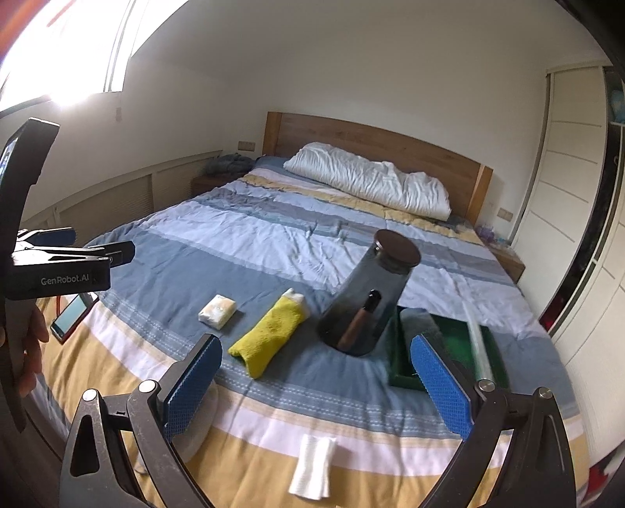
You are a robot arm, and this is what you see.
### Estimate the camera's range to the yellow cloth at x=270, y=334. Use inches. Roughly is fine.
17 in or so.

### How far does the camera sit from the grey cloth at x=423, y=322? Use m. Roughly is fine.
It's roughly 0.49 m from the lens.

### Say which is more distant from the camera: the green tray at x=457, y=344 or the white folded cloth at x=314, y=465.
The green tray lies farther out.

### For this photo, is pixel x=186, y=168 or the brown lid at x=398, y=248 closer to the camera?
The brown lid at x=398, y=248 is nearer.

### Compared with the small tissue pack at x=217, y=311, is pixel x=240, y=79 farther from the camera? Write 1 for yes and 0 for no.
1

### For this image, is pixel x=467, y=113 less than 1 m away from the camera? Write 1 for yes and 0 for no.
0

